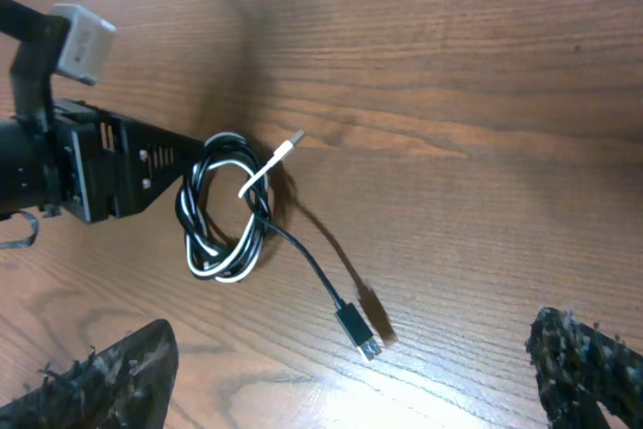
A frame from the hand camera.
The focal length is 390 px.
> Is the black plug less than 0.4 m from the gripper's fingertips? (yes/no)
yes
